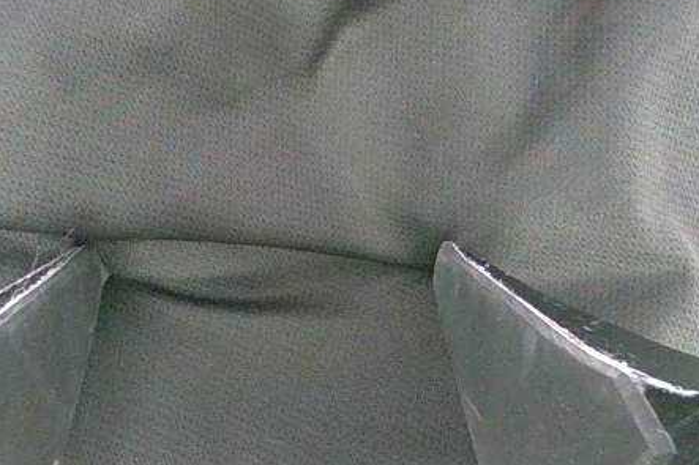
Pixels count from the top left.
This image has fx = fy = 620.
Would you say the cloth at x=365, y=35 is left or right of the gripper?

right

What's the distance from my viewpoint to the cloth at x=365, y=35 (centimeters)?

14.1

